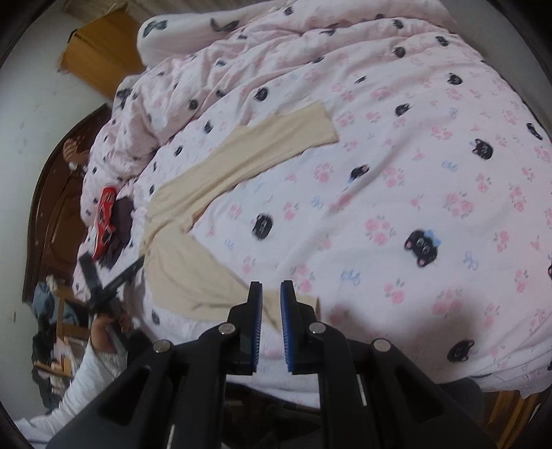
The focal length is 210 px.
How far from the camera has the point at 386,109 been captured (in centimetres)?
22.8

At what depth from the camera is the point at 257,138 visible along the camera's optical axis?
1.125 ft

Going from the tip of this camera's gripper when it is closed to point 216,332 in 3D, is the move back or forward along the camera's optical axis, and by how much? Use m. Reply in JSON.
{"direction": "back", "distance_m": 0.054}

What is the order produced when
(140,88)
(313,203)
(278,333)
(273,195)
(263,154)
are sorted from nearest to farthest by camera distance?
(278,333) < (313,203) < (273,195) < (263,154) < (140,88)

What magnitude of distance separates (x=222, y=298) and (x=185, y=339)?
125mm

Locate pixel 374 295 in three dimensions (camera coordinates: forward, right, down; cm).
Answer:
(16.7, 9.4, 5.6)

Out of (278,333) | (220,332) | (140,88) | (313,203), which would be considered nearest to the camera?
(220,332)

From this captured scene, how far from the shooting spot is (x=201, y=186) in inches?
14.63

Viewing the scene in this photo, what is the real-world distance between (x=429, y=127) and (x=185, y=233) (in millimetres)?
393

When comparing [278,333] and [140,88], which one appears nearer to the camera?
[278,333]

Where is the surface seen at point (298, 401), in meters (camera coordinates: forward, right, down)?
(0.273, 0.048, 0.287)

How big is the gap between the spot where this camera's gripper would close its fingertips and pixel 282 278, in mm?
95

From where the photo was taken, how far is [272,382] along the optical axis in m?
0.25

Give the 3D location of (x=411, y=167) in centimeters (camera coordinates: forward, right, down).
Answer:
(18.3, 15.2, -6.9)

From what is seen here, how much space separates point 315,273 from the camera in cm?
20.8

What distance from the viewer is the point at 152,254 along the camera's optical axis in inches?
14.27

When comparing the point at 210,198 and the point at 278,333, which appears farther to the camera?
the point at 210,198

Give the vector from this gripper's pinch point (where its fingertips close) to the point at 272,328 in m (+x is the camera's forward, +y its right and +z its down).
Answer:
(0.085, 0.002, 0.069)

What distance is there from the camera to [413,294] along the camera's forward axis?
14.7cm

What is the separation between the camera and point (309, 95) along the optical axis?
1.027 feet

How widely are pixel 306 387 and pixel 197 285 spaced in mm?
205

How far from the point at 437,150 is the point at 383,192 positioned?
0.09 m

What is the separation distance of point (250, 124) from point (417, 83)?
0.31 metres

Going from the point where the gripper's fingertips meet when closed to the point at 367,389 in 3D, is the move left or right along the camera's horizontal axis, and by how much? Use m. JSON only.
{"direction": "right", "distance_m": 0.033}

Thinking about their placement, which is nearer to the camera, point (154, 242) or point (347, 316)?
point (347, 316)

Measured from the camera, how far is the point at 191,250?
0.31 m

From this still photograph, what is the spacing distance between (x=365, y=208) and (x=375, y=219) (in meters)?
0.02
